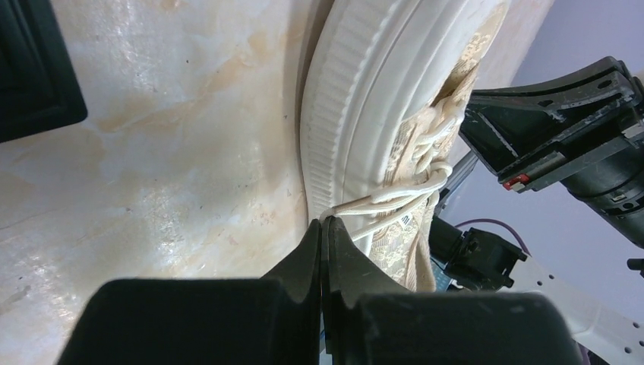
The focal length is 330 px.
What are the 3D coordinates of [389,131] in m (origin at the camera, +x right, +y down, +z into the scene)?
(0.025, -0.020, 0.130)

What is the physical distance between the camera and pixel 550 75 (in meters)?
0.606

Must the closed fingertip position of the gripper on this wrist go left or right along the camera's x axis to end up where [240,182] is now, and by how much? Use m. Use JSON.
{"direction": "left", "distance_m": 0.038}

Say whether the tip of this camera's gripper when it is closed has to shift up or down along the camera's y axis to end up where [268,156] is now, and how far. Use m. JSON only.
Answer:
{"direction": "up", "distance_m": 0.031}

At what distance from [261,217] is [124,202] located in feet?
0.245

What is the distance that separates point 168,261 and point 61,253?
4.2cm

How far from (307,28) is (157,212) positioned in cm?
8.8

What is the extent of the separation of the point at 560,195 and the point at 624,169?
540 millimetres

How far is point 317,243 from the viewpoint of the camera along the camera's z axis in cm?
10.9

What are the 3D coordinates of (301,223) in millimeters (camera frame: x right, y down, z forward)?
(-17, 26, 209)

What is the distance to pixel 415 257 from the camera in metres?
0.211

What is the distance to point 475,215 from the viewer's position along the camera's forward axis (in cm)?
83.5

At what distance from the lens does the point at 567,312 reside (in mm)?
424

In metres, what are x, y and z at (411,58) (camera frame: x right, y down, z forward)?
(0.029, -0.043, 0.113)

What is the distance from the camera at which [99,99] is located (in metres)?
0.082

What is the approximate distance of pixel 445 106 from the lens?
0.159 meters

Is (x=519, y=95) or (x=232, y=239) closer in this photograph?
(x=232, y=239)

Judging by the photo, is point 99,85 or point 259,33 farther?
point 259,33

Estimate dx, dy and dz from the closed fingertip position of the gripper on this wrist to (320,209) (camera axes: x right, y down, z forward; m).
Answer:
(-0.004, -0.005, 0.029)

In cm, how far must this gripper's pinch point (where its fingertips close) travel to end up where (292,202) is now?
4.3

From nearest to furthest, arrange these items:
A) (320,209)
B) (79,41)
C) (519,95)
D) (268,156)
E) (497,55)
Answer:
(79,41) < (268,156) < (320,209) < (519,95) < (497,55)

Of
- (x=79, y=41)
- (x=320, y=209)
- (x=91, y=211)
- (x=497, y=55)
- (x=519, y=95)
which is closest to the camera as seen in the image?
(x=79, y=41)

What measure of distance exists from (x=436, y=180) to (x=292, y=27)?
10.4cm

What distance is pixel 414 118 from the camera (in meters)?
0.131

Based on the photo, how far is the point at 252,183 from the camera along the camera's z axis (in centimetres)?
14.9

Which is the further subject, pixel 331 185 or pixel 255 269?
pixel 255 269

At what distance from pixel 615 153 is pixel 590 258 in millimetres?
629
